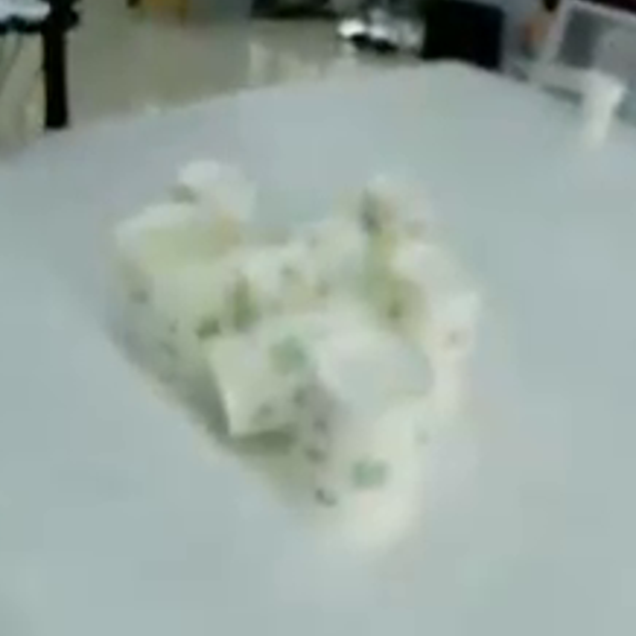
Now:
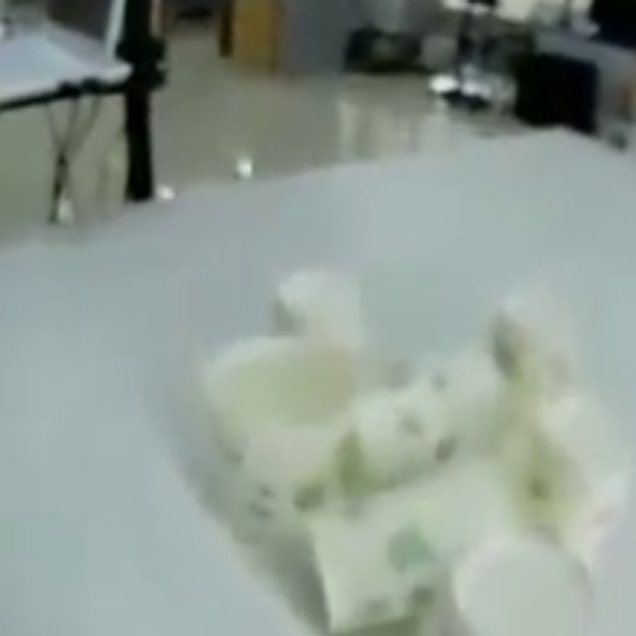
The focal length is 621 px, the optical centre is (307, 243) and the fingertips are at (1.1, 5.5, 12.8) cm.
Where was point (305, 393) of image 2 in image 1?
[201, 247]
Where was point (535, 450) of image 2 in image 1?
[392, 284]
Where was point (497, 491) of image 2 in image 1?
[359, 311]
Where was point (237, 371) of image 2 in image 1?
[145, 232]
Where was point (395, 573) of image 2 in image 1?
[279, 377]
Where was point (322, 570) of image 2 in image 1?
[224, 393]
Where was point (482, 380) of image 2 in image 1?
[352, 240]
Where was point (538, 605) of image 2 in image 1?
[387, 377]
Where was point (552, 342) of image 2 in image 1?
[412, 212]
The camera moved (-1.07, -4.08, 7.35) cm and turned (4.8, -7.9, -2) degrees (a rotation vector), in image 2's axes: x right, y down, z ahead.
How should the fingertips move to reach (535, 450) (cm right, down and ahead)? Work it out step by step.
Match in image 1: (392, 284)
Lens distortion: too large to triangulate
Depth by eye ≈ 25.2 cm
Right of the camera ≈ 10.1 cm
Down from the camera ≈ 9.2 cm
Offset = (right, down, depth) − fingertips = (10.1, 9.2, 25.2) − (1.1, 5.5, 12.8) = (9.0, 3.7, 12.4) cm
Between the fingers? no
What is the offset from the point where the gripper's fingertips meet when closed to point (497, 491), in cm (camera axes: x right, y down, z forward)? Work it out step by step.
Match in image 1: (359, 311)
Lens distortion: too large to triangulate
Depth by eye ≈ 24.1 cm
Right of the camera ≈ 8.1 cm
Down from the camera ≈ 10.6 cm
Offset = (right, down, depth) − fingertips = (8.1, 10.6, 24.1) − (1.1, 5.5, 12.8) = (7.0, 5.1, 11.3) cm
Between the fingers? no
